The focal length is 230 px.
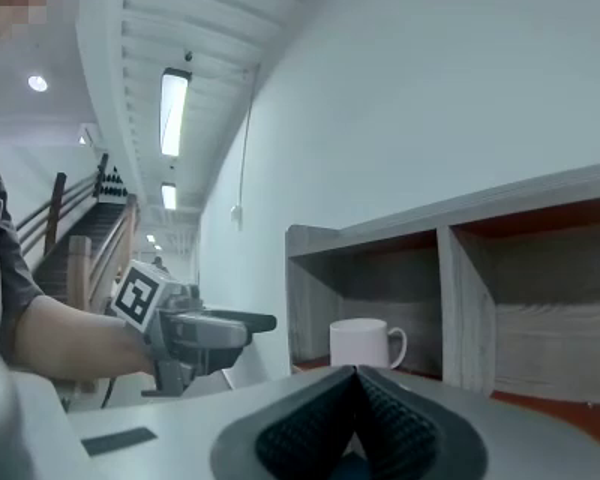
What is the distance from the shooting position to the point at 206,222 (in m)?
3.361

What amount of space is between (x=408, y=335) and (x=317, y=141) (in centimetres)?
58.4

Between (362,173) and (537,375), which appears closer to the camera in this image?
(537,375)

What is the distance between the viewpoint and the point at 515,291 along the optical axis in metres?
0.189

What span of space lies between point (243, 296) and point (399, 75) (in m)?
1.215

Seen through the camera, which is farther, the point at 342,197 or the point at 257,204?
the point at 257,204

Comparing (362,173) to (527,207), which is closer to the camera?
(527,207)

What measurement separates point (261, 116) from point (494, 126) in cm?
130.0

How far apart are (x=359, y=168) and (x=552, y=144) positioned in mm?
365

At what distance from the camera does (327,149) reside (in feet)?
1.990

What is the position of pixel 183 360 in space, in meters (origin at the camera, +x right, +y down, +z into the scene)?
(-0.146, 0.141, 0.249)

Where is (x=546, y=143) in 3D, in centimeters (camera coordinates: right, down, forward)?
(28.9, -12.8, 16.3)

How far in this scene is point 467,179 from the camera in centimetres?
26.3

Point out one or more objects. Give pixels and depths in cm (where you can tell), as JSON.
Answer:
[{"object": "grey shelf", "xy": [591, 209]}, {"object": "cup", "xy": [359, 344], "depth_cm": 27.1}]

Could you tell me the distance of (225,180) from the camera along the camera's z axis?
83.19 inches

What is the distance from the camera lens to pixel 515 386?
165 millimetres

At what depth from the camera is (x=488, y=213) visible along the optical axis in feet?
0.440

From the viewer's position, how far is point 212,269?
2.538 metres
